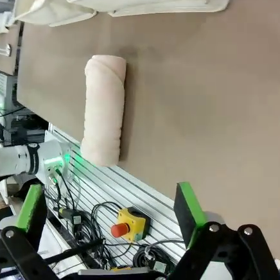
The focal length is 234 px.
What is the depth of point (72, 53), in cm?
61.4
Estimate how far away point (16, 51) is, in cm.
169.7
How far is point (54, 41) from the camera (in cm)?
70.4
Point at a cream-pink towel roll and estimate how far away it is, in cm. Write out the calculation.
Pixel: (104, 109)
Opposite edges: (100, 166), (106, 55)
Size in the image = √((106 - 100)² + (166 - 55)²) = 111 px
Actual size ≈ 21.3 cm
Distance = focal length · actual size / size in the image = 234 · 21.3 / 111 = 44.9 cm
